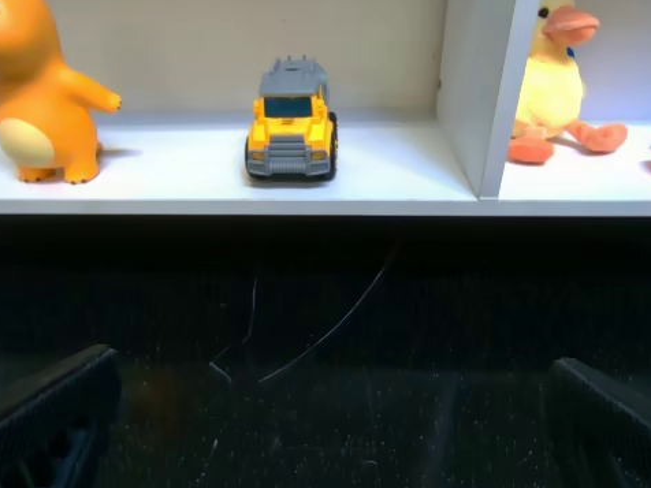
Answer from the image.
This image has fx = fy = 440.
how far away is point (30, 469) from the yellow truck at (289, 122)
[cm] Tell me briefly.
Straight-line distance, the yellow truck at (289, 122) to point (30, 469): 25.5 cm.

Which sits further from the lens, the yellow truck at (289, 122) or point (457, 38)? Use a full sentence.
Of point (457, 38) and the yellow truck at (289, 122), the camera is farther from point (457, 38).

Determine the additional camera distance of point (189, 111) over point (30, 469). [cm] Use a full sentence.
Taking point (30, 469) as the reference, point (189, 111) is farther away by 39.1 cm.

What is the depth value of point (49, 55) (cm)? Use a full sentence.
Point (49, 55) is at a depth of 28.3 cm.

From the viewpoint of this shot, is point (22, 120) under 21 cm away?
No.

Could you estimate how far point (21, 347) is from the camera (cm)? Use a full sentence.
In camera coordinates, point (21, 347) has a depth of 31.4 cm.

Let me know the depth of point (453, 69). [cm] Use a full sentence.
The camera sees point (453, 69) at a depth of 36.0 cm.

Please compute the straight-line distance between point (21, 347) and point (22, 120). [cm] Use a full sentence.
The distance of point (21, 347) from point (22, 120) is about 16.2 cm.

